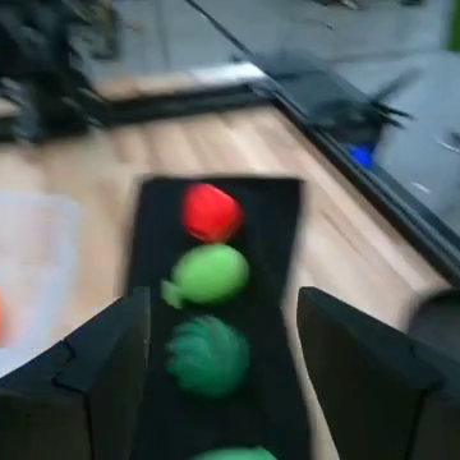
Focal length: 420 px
Operator: From the tips of the fingers, how far forward along the approach axis is the green pod at 210,272 (cm)?
Robot: 25.6
